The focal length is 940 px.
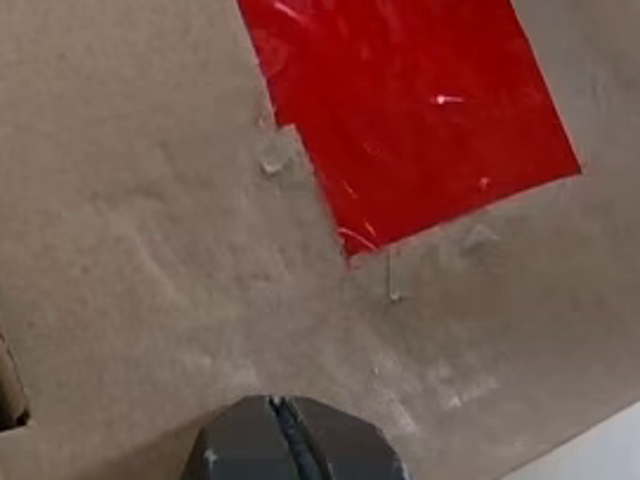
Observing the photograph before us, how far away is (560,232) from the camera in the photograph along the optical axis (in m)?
0.130

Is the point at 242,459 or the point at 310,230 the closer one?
the point at 242,459

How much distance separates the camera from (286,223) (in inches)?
4.28

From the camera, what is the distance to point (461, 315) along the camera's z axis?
117 millimetres

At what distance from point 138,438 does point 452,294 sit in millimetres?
46

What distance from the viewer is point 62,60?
0.100m

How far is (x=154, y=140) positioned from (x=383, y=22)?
0.038m

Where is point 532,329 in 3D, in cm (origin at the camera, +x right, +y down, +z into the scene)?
(2.7, 1.2, 12.2)

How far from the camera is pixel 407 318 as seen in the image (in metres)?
0.113

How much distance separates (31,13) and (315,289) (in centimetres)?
4.3

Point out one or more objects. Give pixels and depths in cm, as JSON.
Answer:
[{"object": "tape", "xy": [393, 20], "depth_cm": 12.7}]

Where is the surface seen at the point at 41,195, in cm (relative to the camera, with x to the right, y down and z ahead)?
(-2.8, -0.5, 9.3)

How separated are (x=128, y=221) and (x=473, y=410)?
0.048 metres

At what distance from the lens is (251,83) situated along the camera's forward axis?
0.112 meters

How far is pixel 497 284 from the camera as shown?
0.399 ft

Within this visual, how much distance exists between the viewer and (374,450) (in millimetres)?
82
